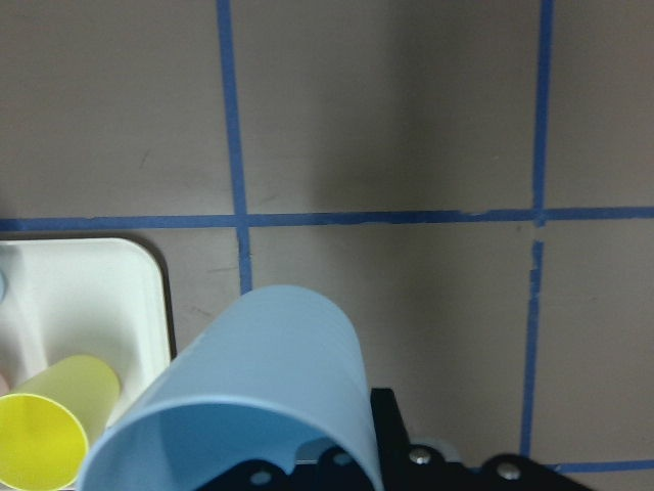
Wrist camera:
For this image, determine the depth of the spot at 395,435. [millimetres]
Answer:
126mm
Am I right that the spot at 581,409 is closer to the camera than the spot at 135,86, or not? Answer yes or no.
Answer:
No
Looking from the camera, how much further away is the spot at 83,328 than the spot at 33,459 in millimetres?
Answer:
60mm
Camera-to-spot at 164,262 range in millimetres?
Answer:
381mm
